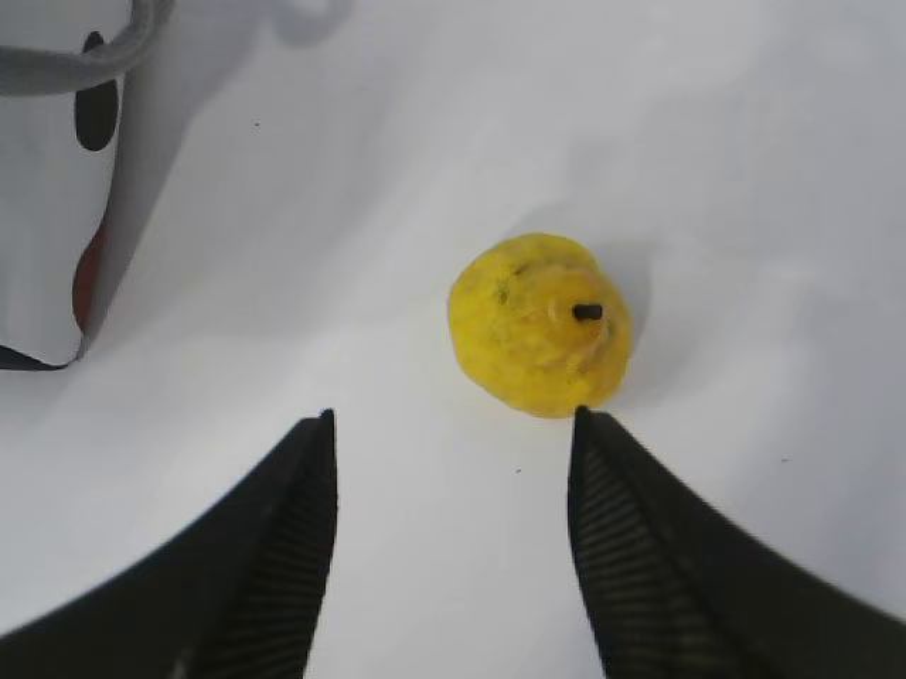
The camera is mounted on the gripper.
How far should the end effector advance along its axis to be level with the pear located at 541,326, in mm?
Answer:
Approx. 134 mm.
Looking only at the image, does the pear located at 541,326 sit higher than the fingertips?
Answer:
Yep.
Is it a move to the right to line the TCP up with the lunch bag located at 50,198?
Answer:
Nope.
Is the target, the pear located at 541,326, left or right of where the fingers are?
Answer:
Right.
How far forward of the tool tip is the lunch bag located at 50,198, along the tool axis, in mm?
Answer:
Approx. 178 mm.
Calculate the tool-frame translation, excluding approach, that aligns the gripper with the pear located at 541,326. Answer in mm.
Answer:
37 mm to the right, 39 mm down.
